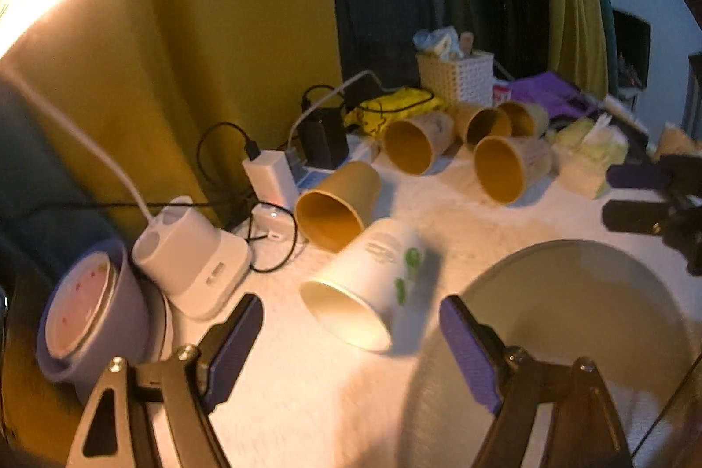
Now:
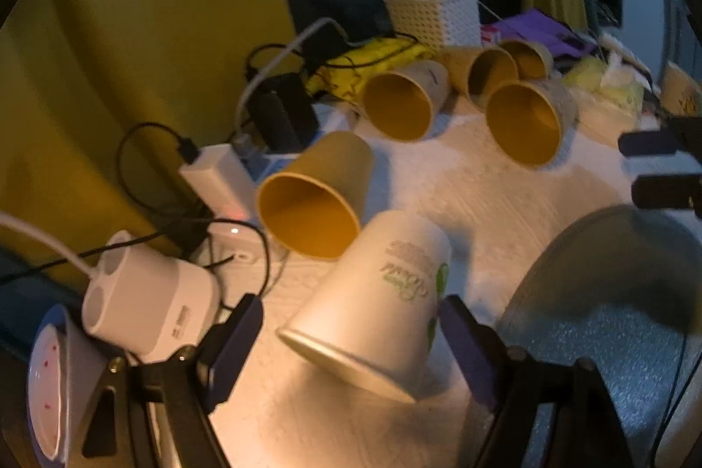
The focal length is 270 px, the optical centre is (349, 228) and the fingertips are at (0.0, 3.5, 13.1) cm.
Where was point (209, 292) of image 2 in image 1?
[243, 256]
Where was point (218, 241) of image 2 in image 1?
[256, 223]
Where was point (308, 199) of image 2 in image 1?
[331, 211]
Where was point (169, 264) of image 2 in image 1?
[214, 231]
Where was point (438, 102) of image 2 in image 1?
[440, 147]
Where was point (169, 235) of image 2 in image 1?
[221, 206]
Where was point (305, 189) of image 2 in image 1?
[330, 205]
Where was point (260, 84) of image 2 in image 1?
[310, 113]
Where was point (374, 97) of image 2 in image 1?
[392, 137]
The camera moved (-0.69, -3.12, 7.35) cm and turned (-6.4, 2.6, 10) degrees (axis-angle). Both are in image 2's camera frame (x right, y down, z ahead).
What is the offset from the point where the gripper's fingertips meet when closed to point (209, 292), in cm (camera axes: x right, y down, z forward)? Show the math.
Match in image 1: (243, 256)
Lens distortion: too large to triangulate
Estimated depth ≈ 18.4 cm
Right of the camera ≈ -10.8 cm
Down from the camera ≈ 4.9 cm
Offset = (right, down, depth) - fingertips = (-10.8, 4.9, 18.4) - (0.0, 3.5, 13.1) = (-10.8, 1.4, 5.3) cm
Would the fingertips close on that exact spot? no
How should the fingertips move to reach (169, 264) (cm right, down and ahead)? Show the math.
Match in image 1: (214, 231)
Lens distortion: too large to triangulate
Estimated depth ≈ 19.3 cm
Right of the camera ≈ -15.5 cm
Down from the camera ≈ 3.1 cm
Offset = (right, down, depth) - fingertips = (-15.5, 3.1, 19.3) - (0.0, 3.5, 13.1) = (-15.5, -0.4, 6.2) cm
Would the fingertips close on that exact spot? no
